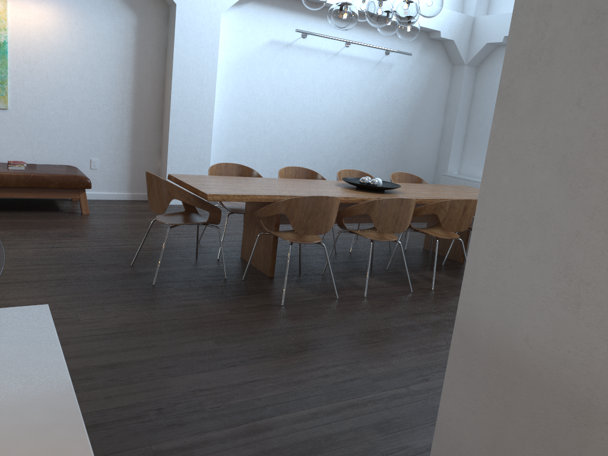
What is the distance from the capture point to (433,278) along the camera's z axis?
4725 mm

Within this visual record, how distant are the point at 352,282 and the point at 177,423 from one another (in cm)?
253

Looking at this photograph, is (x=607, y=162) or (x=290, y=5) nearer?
(x=607, y=162)

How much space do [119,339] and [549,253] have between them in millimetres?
2442

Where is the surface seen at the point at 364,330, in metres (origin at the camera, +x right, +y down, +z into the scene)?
(0.42, 0.71, 3.64)

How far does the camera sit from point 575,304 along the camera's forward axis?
4.86 ft

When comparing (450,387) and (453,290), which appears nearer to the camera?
(450,387)

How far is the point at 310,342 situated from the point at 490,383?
1.72 m

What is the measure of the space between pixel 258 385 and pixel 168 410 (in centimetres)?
50

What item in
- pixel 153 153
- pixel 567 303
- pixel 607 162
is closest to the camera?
pixel 607 162

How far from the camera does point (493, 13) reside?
910cm

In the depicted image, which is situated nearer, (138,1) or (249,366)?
(249,366)

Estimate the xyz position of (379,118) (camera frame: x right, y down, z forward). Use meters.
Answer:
(1.28, -1.86, 8.95)

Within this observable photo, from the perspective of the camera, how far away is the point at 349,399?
2716 millimetres

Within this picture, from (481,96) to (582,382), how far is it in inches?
342

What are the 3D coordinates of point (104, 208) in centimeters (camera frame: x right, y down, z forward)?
(-245, -24, 646)

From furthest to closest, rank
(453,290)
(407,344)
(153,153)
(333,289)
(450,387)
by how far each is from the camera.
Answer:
1. (153,153)
2. (453,290)
3. (333,289)
4. (407,344)
5. (450,387)

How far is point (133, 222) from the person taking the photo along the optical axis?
19.3ft

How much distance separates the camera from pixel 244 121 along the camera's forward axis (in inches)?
304

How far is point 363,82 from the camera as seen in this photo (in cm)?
861

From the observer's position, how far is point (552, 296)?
5.06ft

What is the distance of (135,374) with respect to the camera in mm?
2724

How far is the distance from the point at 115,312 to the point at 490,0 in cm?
855
